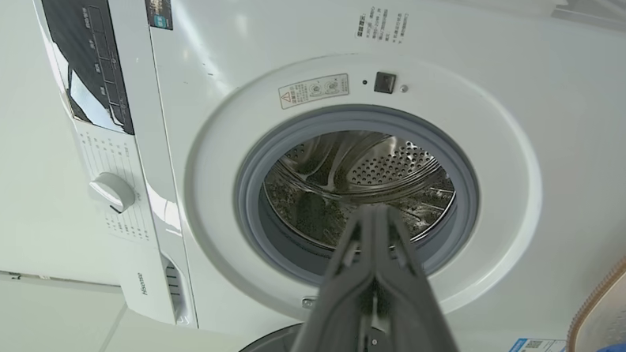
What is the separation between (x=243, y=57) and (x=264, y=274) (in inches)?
14.28

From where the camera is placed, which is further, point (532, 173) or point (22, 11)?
point (22, 11)

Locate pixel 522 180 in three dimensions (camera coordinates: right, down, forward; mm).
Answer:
(272, 5, 480)

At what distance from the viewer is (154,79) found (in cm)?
44.7

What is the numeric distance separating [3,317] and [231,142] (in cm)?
151.8

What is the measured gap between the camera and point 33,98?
1177 millimetres

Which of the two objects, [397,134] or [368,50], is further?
[397,134]

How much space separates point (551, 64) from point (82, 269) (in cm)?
173.0

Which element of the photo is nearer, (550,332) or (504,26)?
(504,26)

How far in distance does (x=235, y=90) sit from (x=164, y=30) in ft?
0.280

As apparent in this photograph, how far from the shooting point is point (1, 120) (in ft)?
4.045

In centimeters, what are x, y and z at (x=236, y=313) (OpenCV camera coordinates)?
(-13.0, 23.5, 67.7)

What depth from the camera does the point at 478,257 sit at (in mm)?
570

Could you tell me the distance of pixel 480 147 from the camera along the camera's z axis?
0.463 meters

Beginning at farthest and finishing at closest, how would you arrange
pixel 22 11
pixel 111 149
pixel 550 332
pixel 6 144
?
pixel 6 144 → pixel 22 11 → pixel 550 332 → pixel 111 149

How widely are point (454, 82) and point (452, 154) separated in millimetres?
95

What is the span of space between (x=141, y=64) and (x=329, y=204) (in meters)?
0.591

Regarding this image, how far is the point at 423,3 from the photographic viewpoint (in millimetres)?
362

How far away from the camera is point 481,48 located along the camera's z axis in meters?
0.377

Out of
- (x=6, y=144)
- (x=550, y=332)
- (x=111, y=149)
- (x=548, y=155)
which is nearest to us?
(x=548, y=155)

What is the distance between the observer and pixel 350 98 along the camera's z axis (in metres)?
0.447

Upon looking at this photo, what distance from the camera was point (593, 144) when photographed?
42.3 cm

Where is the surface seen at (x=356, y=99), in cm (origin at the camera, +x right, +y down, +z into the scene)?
(5.0, -8.8, 44.8)
